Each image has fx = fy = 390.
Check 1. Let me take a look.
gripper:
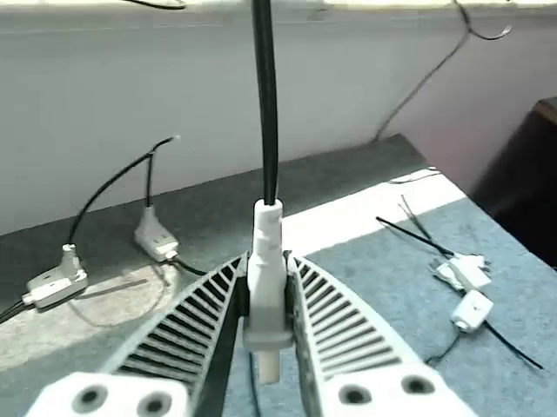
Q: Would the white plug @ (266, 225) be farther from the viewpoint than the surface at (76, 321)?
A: No.
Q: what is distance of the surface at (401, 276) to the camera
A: 20.7 inches.
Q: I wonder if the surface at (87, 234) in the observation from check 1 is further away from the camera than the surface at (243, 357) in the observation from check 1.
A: Yes.
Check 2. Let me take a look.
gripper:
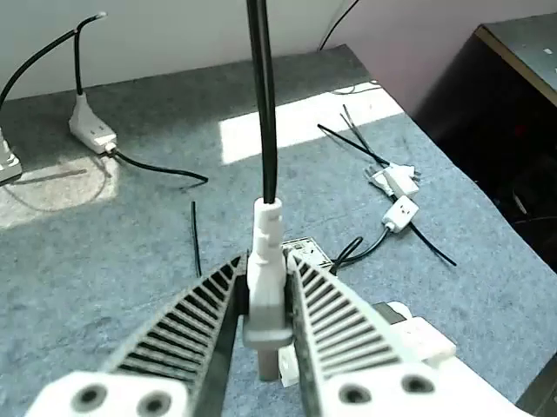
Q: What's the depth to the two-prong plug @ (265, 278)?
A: 5.0 inches.
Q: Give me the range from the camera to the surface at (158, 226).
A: 18.8 inches.
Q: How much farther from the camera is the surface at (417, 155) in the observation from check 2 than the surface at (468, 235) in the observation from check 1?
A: 3.9 inches.
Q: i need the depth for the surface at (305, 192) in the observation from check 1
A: 23.9 inches.
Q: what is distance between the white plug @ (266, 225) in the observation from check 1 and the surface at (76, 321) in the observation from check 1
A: 15.0 inches.
